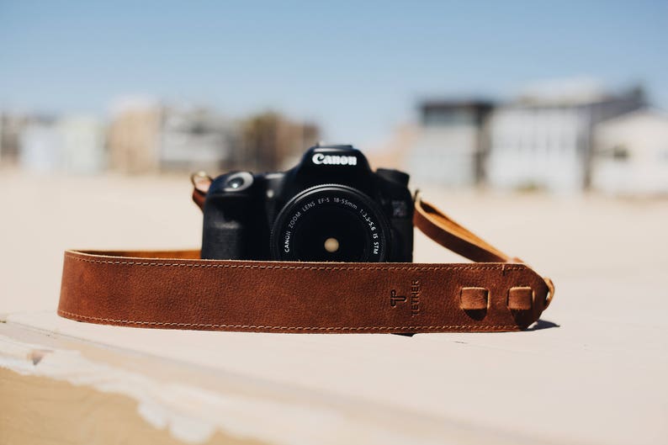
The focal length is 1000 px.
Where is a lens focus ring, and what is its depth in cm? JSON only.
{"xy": [331, 227], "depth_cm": 62.0}
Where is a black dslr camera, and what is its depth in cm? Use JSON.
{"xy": [311, 211], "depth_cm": 61.5}
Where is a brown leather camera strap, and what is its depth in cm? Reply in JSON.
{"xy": [307, 290], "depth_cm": 58.7}
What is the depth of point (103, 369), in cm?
50.6
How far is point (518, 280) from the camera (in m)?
0.61
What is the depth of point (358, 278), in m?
0.59
